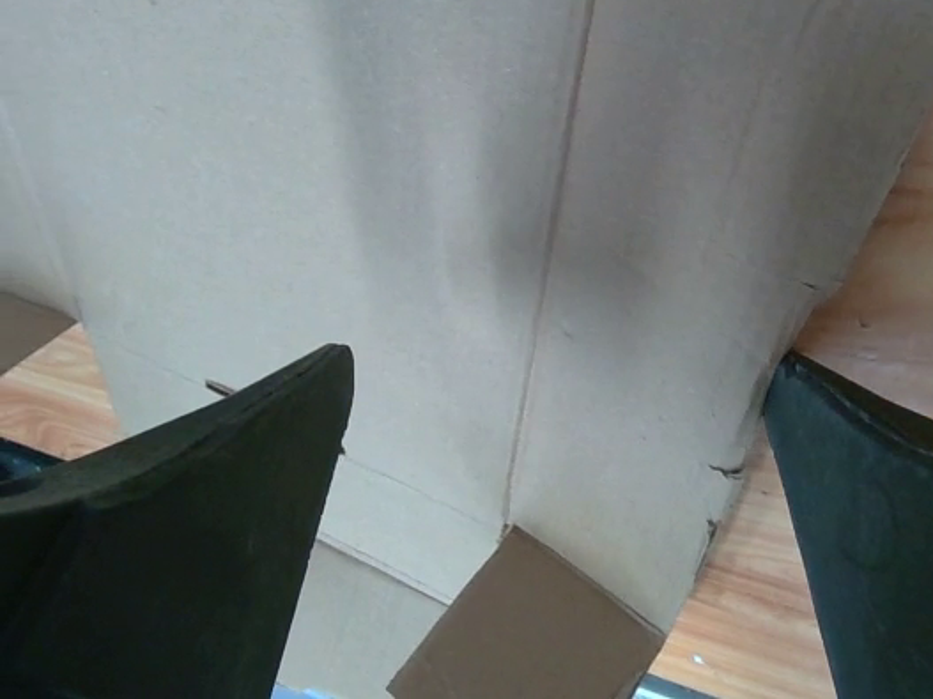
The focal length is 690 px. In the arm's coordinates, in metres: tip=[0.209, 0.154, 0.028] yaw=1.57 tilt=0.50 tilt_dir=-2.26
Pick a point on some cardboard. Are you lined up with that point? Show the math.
Cardboard: pixel (533, 629)
Where the gripper would land: (562, 317)
Offset right in the picture ≈ 0.002 m
Offset up in the picture ≈ -0.092 m
Picture right, in the arm's axes = (cos(yaw), sin(yaw)) = (cos(1.57), sin(1.57)) = (0.001, 1.000)
Picture up, in the arm's axes = (-sin(yaw), cos(yaw)) = (-1.000, 0.001)
Move = offset right × picture right + offset up × picture up = 0.002 × (0.001, 1.000) + (-0.092) × (-1.000, 0.001) = (0.092, 0.002) m
New position = tip + move = (0.209, 0.154) + (0.092, 0.002) = (0.301, 0.156) m
Distance to move = √(0.092² + 0.002²) = 0.092 m
Lined up (within 0.02 m)? 0.092 ≥ 0.02, so no
